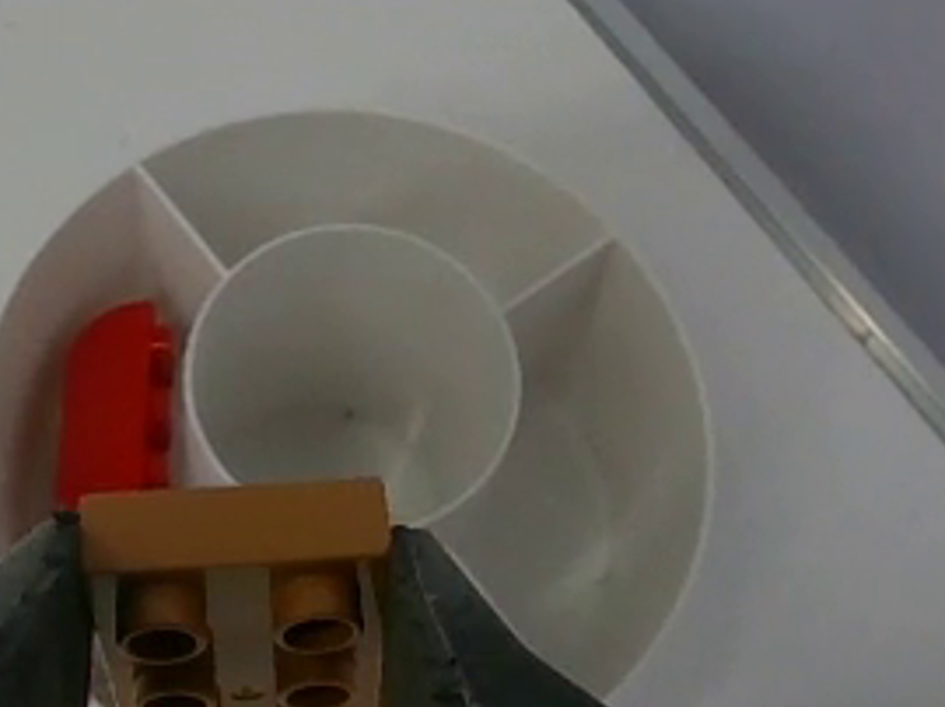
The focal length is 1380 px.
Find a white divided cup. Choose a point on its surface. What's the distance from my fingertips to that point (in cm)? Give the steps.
Where the fingertips would meet: at (233, 562), depth ≈ 14.9 cm
White divided cup: at (351, 348), depth ≈ 30.6 cm
Forward = object depth - fingertip depth = 30.6 - 14.9 = 15.7 cm
Right of the fingertips ≈ 2.1 cm
Down from the fingertips ≈ -2.8 cm
Straight-line distance = √(forward² + right² + down²) = √(15.7² + 2.1² + (-2.8)²) = 16.1 cm
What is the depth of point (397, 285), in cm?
27.6
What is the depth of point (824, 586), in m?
0.361
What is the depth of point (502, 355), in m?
0.255
